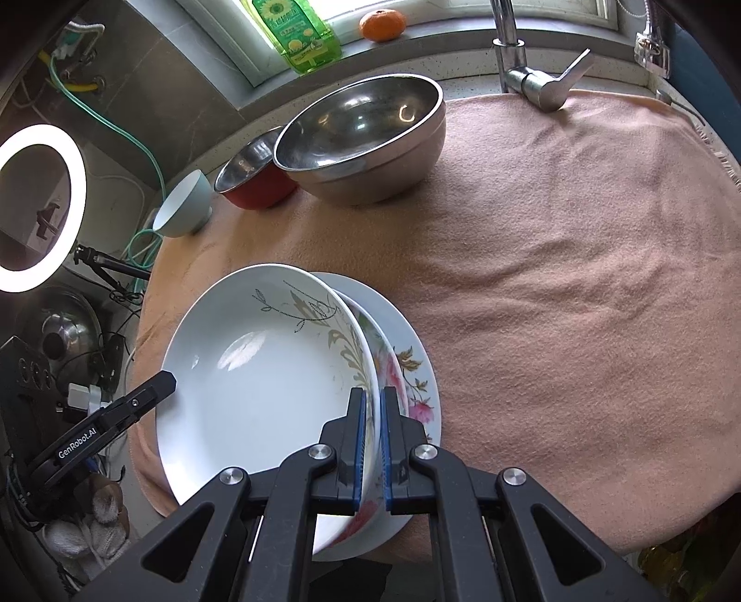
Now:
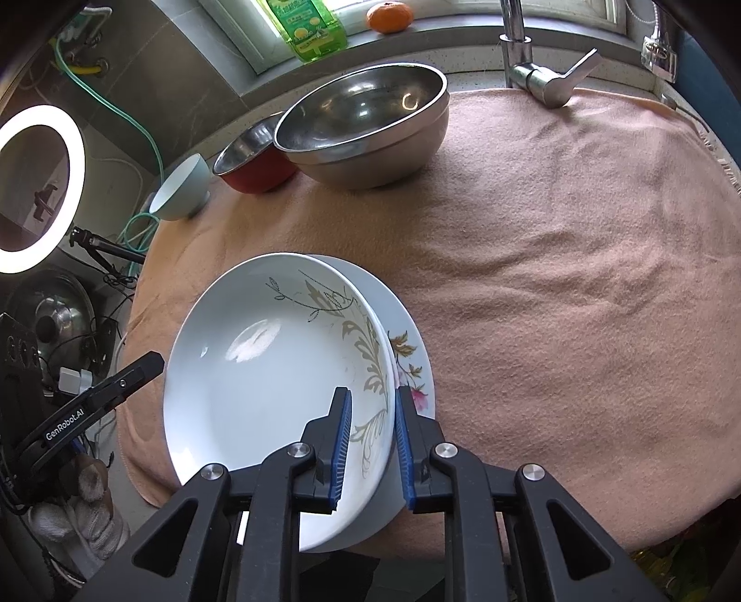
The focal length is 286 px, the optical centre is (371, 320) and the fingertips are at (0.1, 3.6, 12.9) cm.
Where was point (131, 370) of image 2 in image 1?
[143, 389]
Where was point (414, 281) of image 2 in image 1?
[417, 295]
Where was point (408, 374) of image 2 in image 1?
[414, 388]
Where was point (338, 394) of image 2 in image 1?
[355, 396]
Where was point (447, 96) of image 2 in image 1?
[443, 107]
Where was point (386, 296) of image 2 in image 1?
[392, 312]
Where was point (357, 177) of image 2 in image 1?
[358, 193]
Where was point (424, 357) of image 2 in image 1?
[429, 371]
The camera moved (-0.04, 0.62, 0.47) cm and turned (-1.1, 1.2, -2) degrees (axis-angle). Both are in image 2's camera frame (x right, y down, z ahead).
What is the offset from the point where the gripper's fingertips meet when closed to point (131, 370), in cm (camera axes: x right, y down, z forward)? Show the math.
Match in image 1: (143, 389)
Lens distortion: too large to triangulate
Depth ≈ 14.3 cm
Right of the camera ≈ -16.6 cm
Down from the camera ≈ 3.4 cm
From the fingertips = (right, down, depth) − fingertips = (-16.6, 3.4, 14.3) − (0.1, 3.6, 12.9) = (-16.7, -0.2, 1.4) cm
Between the fingers? no
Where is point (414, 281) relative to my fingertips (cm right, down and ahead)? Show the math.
Match in image 1: (417, 295)
Lens distortion: small
Without the rotation = (417, 295) rotated by (1.1, -1.2, 2) degrees = (412, 291)
Disparity in y = 291 − 281 = 10 px
Pixels from centre = 291 − 320 = -29 px
Depth = (focal length × move down − pixels from centre × move ahead) ÷ disparity = (286 × 0.62 − (-29) × 0.47) ÷ 10 = (177.32 − (-13.63)) ÷ 10 = 190.95 ÷ 10 = 19.1 cm
Right of the camera = (x − centre x) × depth ÷ focal length = (414 − 371) × 19.1 ÷ 286 = 2.9 cm
Down from the camera = (y − centre y) × depth ÷ focal length = (281 − 320) × 19.1 ÷ 286 = -2.6 cm
From the fingertips = (right, down, depth) − fingertips = (2.9, -2.6, 19.1) − (0.1, 3.6, 12.9) = (2.8, -6.2, 6.2) cm
Between the fingers? no
